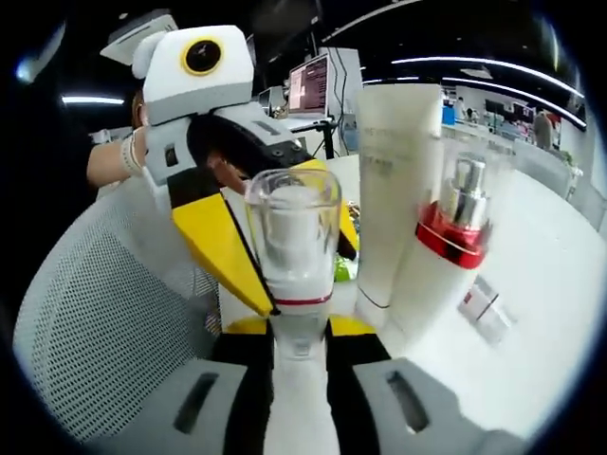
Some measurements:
- the red-collared pump bottle @ (453, 237) z-depth (millimetres): 64
- sensor-to-spot at pixel (270, 279) distance (millimetres): 69
- range to the spot at pixel (212, 82) (millimetres): 93
